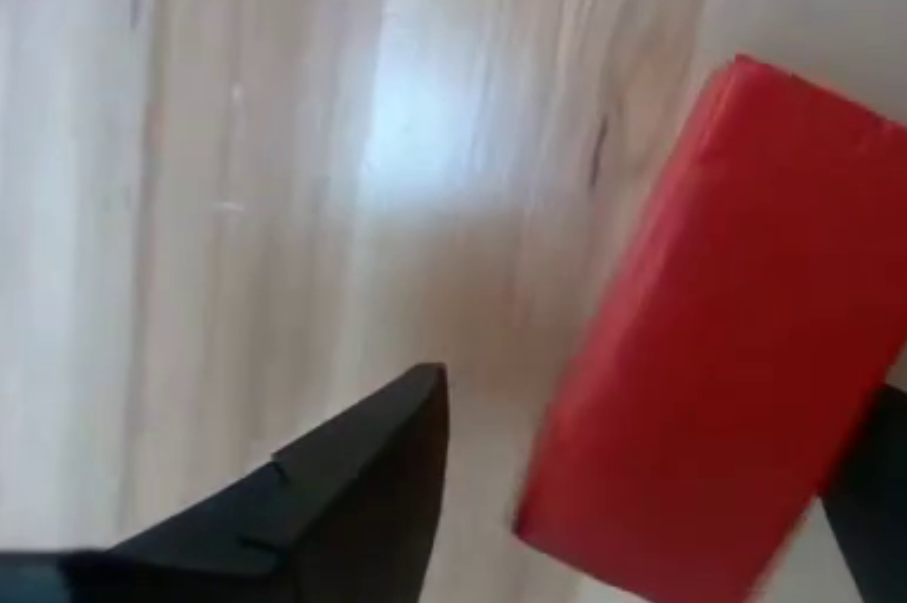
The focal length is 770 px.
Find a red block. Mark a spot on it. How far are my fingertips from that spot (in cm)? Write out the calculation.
Where the fingertips would meet: at (623, 403), depth ≈ 11.0 cm
Red block: at (816, 206), depth ≈ 7.9 cm
Forward = object depth - fingertip depth = 7.9 - 11.0 = -3.1 cm
Right of the fingertips ≈ 1.7 cm
Down from the fingertips ≈ -2.6 cm
Distance = √(forward² + right² + down²) = √((-3.1)² + 1.7² + (-2.6)²) = 4.4 cm
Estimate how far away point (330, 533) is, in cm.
6.5
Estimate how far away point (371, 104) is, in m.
0.11
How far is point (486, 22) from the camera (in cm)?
10.7
